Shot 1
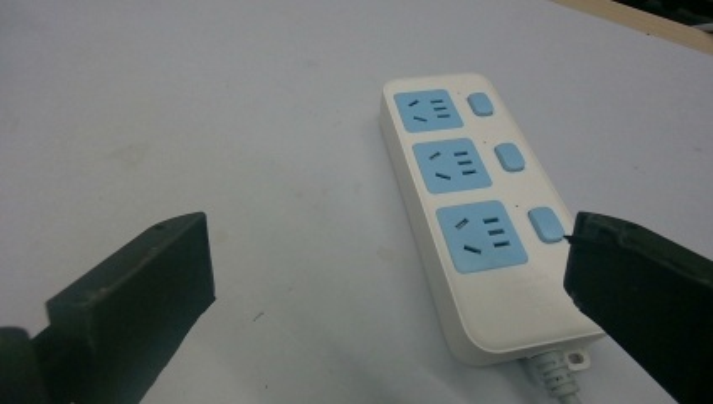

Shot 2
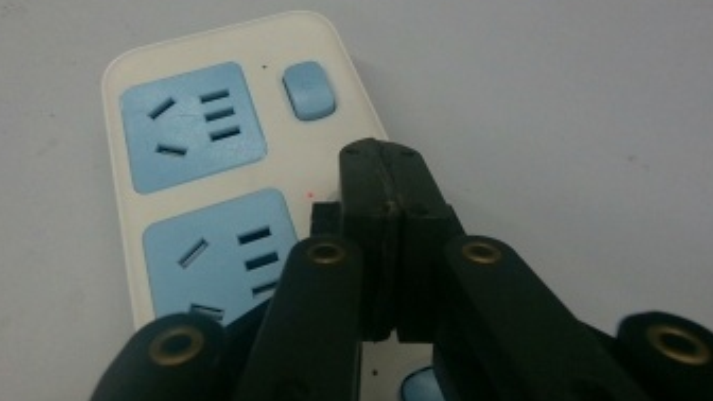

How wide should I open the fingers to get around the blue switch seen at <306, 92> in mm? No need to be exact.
Approximately 12 mm.
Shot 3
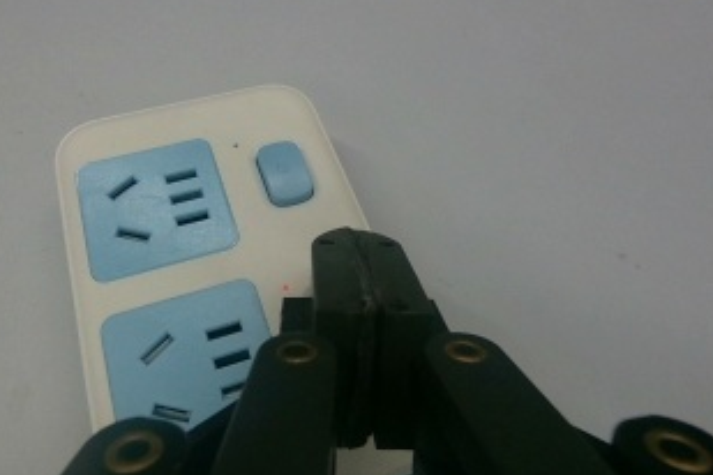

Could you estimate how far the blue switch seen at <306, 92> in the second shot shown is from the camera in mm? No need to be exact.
Approximately 127 mm.
